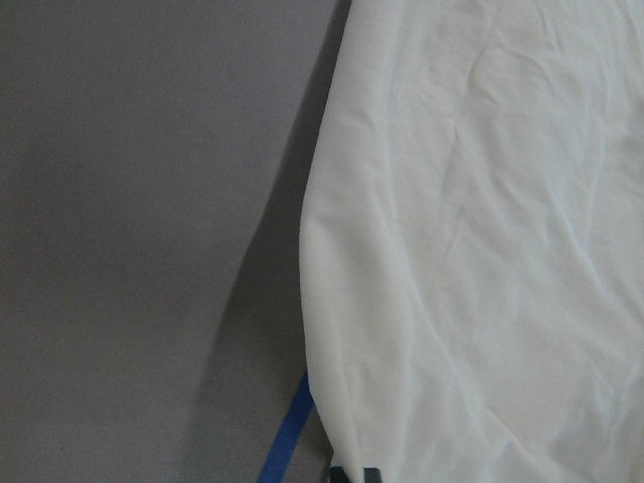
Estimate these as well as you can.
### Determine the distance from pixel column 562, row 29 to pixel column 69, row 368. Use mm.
About 278 mm, straight-line.

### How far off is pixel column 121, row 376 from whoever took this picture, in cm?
Depth: 16.2 cm.

